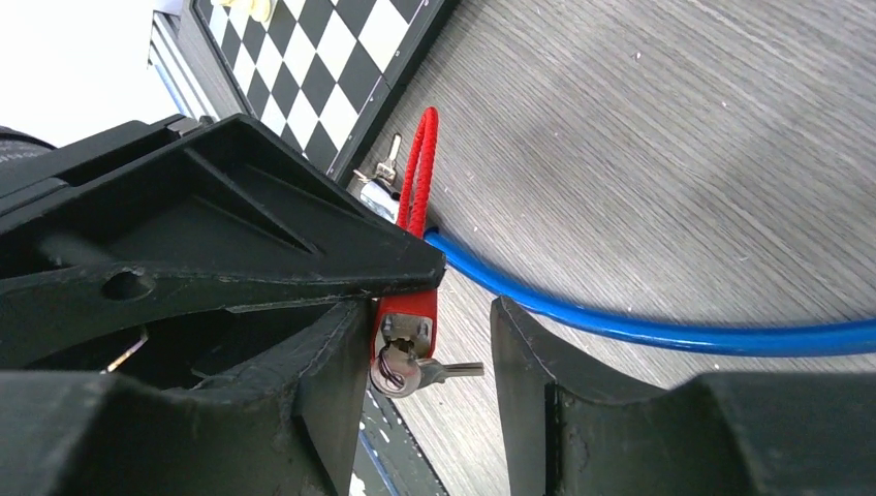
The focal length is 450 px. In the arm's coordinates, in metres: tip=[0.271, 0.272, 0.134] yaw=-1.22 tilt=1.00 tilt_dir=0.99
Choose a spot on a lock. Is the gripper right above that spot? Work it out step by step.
Lock: at (408, 308)
Spot straight below the gripper: (588, 258)
Offset right in the image ≈ 0.011 m, ignoring height (the point only appears left of the landing spot because of the viewpoint)
Offset up in the image ≈ 0.003 m
Image right, in the arm's axes = (cos(yaw), sin(yaw)) = (cos(-1.22), sin(-1.22)) = (0.344, -0.939)
Image up, in the arm's axes = (-sin(yaw), cos(yaw)) = (0.939, 0.344)
Move = offset right × image right + offset up × image up = 0.011 × (0.344, -0.939) + 0.003 × (0.939, 0.344) = (0.007, -0.009) m
Goal = tip + move = (0.271, 0.272) + (0.007, -0.009) = (0.278, 0.263) m
Distance to move = √(0.007² + (-0.009)²) = 0.011 m
Lined up (within 0.02 m)? 0.011 < 0.02, so yes
